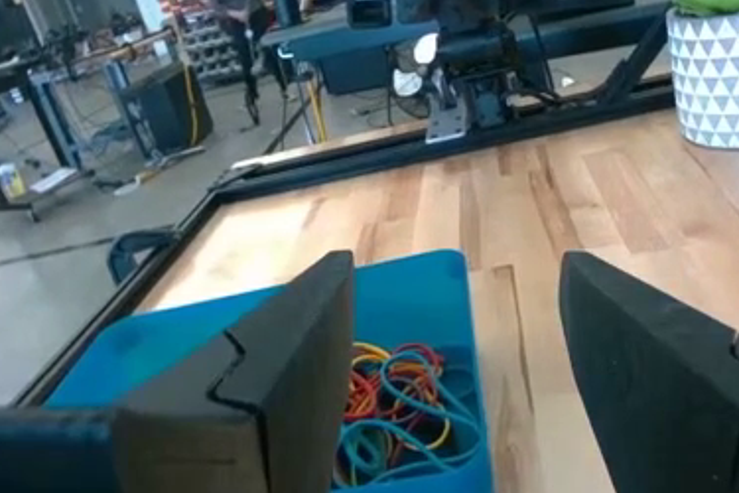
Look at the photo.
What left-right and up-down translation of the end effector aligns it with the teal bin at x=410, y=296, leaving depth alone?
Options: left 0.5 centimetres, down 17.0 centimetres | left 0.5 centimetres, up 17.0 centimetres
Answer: left 0.5 centimetres, down 17.0 centimetres
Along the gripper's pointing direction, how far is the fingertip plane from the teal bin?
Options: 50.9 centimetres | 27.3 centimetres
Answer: 27.3 centimetres
